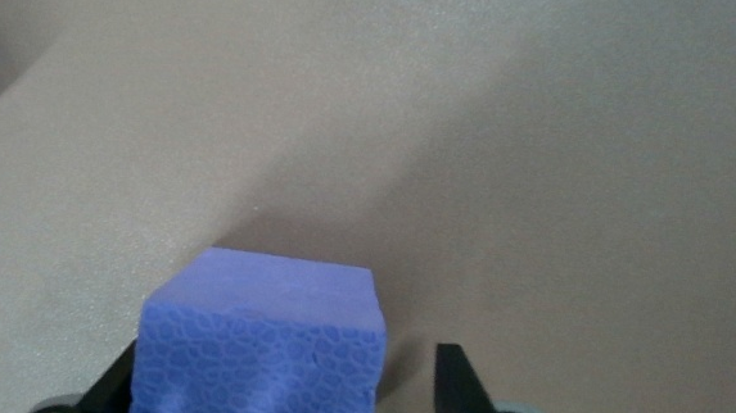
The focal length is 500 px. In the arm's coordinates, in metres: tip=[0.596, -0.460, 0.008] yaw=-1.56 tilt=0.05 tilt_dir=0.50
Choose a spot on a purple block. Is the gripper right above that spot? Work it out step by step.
Purple block: pixel (261, 346)
Going straight down, the gripper lands at: (297, 370)
Offset right in the picture ≈ -0.004 m
Offset up in the picture ≈ 0.026 m
Picture right, in the arm's axes = (cos(yaw), sin(yaw)) = (cos(-1.56), sin(-1.56)) = (0.011, -1.000)
Picture up, in the arm's axes = (-sin(yaw), cos(yaw)) = (1.000, 0.011)
Move = offset right × picture right + offset up × picture up = -0.004 × (0.011, -1.000) + 0.026 × (1.000, 0.011) = (0.026, 0.004) m
Target = tip + move = (0.596, -0.460) + (0.026, 0.004) = (0.622, -0.456) m
Distance to move = √(0.026² + 0.004²) = 0.026 m
Lined up (within 0.02 m)? 0.026 ≥ 0.02, so no
